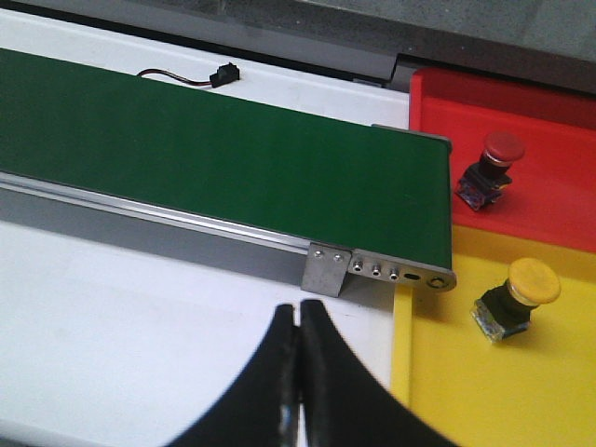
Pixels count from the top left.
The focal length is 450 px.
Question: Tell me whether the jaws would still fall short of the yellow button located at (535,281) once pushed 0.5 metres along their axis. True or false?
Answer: False.

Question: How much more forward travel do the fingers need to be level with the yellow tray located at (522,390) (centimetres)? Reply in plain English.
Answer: Along the tool axis, the yellow tray located at (522,390) sits beyond the tool tip by 18.5 centimetres.

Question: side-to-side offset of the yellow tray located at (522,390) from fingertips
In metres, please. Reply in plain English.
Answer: The arm's lateral step to align the jaws with the yellow tray located at (522,390) is 0.174 metres to the right.

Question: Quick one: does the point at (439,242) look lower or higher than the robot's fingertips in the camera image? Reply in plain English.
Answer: In the camera image, the point at (439,242) appears higher than the robot's fingertips.

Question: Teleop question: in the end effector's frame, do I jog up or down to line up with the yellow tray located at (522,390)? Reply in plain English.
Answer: To aim directly at the yellow tray located at (522,390), the end effector must shift, in its own frame, down.

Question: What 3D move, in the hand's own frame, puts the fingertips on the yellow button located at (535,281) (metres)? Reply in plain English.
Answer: In gripper coordinates, the offset from the fingertips to the yellow button located at (535,281) is 0.175 metres to the right, 0.095 metres down and 0.198 metres forward.

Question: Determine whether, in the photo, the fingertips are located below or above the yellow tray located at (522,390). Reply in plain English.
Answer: In the photo, the fingertips are above the yellow tray located at (522,390).

